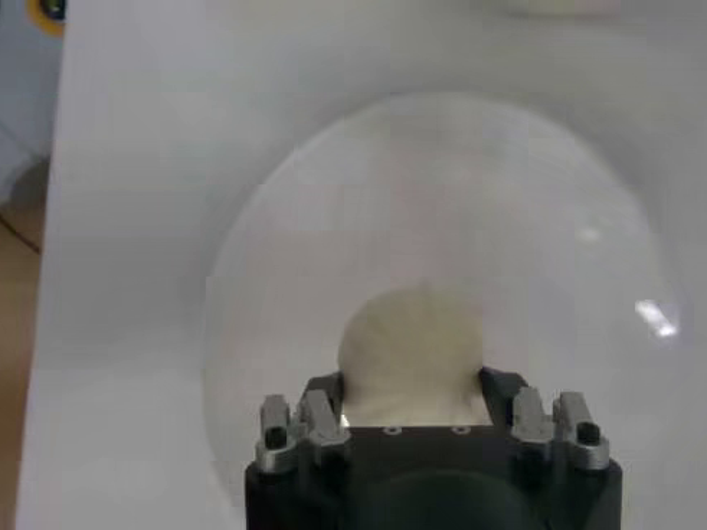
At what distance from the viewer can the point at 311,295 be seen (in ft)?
0.922

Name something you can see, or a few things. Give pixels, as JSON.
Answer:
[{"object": "baozi", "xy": [408, 350]}]

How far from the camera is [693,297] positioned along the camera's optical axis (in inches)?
13.38

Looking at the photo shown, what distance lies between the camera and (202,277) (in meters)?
0.279

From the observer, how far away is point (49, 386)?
10.48 inches

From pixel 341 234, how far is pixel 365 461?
6.19 inches

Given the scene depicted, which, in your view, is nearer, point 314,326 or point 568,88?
point 314,326

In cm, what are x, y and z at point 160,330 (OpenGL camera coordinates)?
(-10.8, -3.7, -27.5)

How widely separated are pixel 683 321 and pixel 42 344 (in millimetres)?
423

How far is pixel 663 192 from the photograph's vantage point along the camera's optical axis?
1.097 feet

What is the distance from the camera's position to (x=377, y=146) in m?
0.273

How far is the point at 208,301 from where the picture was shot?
0.845 ft

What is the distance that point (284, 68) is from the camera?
286 millimetres

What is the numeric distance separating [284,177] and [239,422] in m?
0.137

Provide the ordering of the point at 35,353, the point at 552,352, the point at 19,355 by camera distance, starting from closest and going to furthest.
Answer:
the point at 35,353 < the point at 552,352 < the point at 19,355

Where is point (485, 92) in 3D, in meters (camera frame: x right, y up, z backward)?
(0.088, 0.114, -0.309)

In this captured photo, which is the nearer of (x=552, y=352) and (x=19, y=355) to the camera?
(x=552, y=352)

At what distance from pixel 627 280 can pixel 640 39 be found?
17.8 cm
